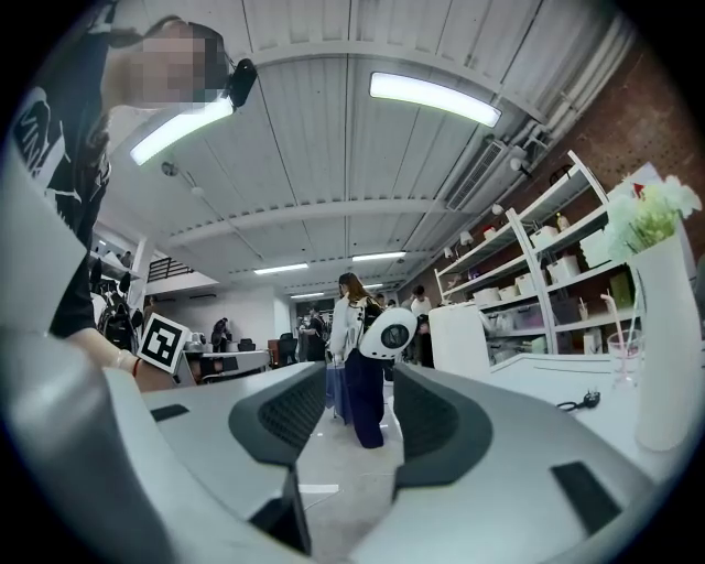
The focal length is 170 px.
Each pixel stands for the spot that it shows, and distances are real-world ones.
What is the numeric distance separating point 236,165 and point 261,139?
0.477m

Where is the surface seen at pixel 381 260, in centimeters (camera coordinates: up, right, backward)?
(62.5, 72.5, -461.6)

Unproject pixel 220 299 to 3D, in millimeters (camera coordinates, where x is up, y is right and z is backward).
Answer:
(-541, -4451, -4576)

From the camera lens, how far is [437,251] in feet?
13.839

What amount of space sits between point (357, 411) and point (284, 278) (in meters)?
4.404

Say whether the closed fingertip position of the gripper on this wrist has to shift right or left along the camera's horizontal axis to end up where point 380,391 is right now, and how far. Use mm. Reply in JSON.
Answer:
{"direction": "right", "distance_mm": 205}

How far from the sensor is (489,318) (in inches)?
75.20

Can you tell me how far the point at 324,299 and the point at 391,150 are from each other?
4321 mm

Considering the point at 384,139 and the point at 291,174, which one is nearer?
the point at 384,139

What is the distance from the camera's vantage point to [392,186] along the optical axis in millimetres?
2215

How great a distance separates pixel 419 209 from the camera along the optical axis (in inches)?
98.25

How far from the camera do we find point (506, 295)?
5.680 ft

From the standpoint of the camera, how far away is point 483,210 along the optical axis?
2.327 metres

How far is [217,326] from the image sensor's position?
4.007 meters

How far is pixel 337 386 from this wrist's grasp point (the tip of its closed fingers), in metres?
1.577

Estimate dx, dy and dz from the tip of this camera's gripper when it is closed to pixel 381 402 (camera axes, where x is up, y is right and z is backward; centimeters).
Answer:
(-93.0, 21.7, -107.2)

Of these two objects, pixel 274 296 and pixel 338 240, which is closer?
pixel 338 240

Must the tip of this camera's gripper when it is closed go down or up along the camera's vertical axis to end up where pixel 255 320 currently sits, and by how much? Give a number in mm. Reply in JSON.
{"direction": "down", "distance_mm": 1114}

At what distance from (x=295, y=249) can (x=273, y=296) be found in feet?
7.065

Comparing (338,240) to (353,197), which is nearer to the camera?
(353,197)

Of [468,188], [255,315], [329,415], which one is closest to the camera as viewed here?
[329,415]

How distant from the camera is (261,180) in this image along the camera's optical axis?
1741 millimetres

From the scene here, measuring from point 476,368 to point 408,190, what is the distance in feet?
8.552

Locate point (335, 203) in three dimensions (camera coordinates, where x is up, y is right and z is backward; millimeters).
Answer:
(1203, -311, -2359)

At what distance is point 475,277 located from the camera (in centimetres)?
237.1

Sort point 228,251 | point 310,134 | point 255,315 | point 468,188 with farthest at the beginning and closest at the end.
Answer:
point 255,315 → point 228,251 → point 468,188 → point 310,134

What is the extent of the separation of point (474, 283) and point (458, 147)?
1989 mm
